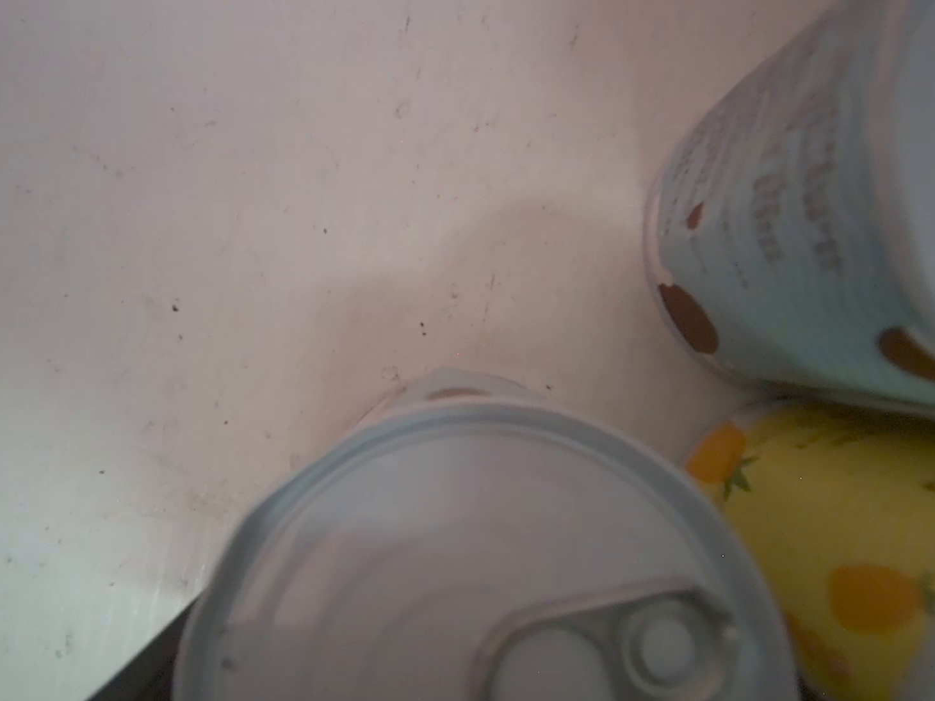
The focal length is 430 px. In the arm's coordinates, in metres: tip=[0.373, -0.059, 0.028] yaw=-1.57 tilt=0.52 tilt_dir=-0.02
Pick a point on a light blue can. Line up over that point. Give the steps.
Light blue can: at (788, 225)
Where the gripper would land: (437, 547)
Offset right in the image ≈ 0.056 m
Offset up in the image ≈ 0.066 m
Image right, in the arm's axes = (cos(yaw), sin(yaw)) = (cos(-1.57), sin(-1.57)) = (0.001, -1.000)
Image up, in the arm's axes = (-sin(yaw), cos(yaw)) = (1.000, 0.001)
Move = offset right × image right + offset up × image up = 0.056 × (0.001, -1.000) + 0.066 × (1.000, 0.001) = (0.066, -0.056) m
New position = tip + move = (0.373, -0.059) + (0.066, -0.056) = (0.439, -0.115) m
Length of the move = √(0.066² + (-0.056)²) = 0.087 m
Lined up before the move (within 0.02 m)? 0.087 ≥ 0.02, so no
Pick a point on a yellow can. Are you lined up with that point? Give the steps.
Yellow can: at (862, 558)
Where the gripper would land: (437, 547)
Offset right in the image ≈ 0.064 m
Offset up in the image ≈ 0.017 m (measured parallel to the ground, though from here the point appears below the landing spot)
Image right, in the arm's axes = (cos(yaw), sin(yaw)) = (cos(-1.57), sin(-1.57)) = (0.001, -1.000)
Image up, in the arm's axes = (-sin(yaw), cos(yaw)) = (1.000, 0.001)
Move = offset right × image right + offset up × image up = 0.064 × (0.001, -1.000) + 0.017 × (1.000, 0.001) = (0.017, -0.064) m
New position = tip + move = (0.373, -0.059) + (0.017, -0.064) = (0.390, -0.123) m
Length of the move = √(0.017² + (-0.064)²) = 0.066 m
Lined up (within 0.02 m)? 0.066 ≥ 0.02, so no
